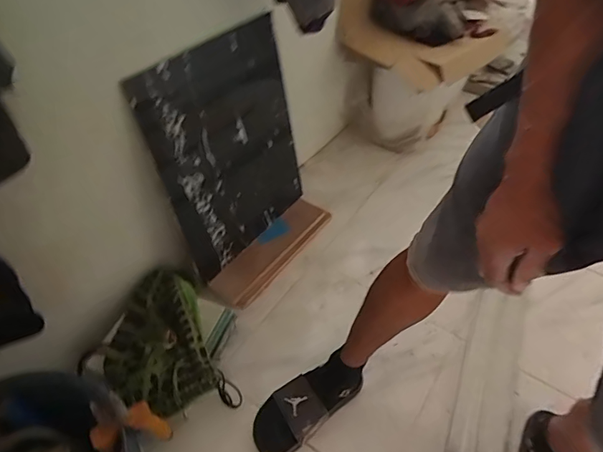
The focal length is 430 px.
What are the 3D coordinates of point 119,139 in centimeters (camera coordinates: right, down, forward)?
(-35.5, -17.0, 82.0)

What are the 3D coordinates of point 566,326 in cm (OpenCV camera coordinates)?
(62.5, 23.5, 103.8)

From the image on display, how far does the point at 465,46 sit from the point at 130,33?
930mm

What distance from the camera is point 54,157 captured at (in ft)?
2.46

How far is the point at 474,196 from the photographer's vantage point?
20.77 inches

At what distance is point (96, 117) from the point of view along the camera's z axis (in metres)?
0.76

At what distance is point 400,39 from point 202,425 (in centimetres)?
115.2

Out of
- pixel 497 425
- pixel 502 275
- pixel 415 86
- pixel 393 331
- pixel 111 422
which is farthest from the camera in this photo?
pixel 415 86

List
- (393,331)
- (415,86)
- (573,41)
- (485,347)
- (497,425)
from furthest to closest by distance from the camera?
(415,86) → (485,347) → (497,425) → (393,331) → (573,41)

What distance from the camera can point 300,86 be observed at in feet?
4.22

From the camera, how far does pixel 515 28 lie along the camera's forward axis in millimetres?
1896

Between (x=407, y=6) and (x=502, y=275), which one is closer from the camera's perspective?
(x=502, y=275)

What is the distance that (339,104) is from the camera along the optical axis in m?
1.46

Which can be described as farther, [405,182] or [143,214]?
[405,182]

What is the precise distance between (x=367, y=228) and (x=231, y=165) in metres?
0.46

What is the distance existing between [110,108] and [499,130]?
0.65 m

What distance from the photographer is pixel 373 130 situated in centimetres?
159.2

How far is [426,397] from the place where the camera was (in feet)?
3.06

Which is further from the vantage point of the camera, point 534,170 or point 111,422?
point 111,422

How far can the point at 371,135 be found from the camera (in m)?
1.58

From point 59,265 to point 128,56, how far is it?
1.649 feet

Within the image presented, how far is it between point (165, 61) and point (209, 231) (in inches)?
15.59

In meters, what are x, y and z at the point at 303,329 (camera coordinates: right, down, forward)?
(0.004, 0.249, 1.047)
